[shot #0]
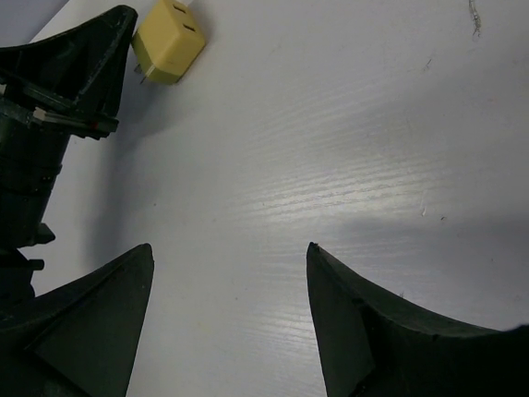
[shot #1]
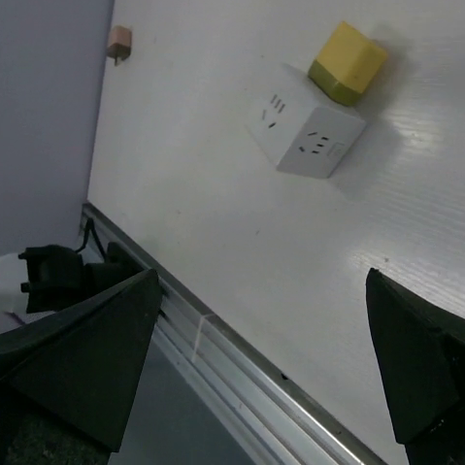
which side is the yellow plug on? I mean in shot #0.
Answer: Left.
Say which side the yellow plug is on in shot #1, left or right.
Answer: Right.
